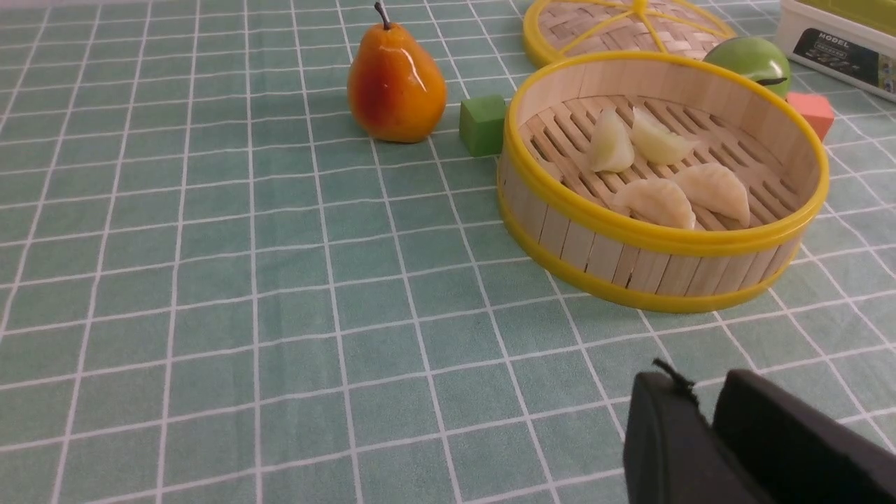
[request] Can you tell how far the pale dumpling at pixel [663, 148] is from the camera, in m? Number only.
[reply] 0.470
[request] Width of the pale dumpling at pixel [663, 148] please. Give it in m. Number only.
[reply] 0.027
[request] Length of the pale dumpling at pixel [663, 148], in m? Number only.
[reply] 0.045
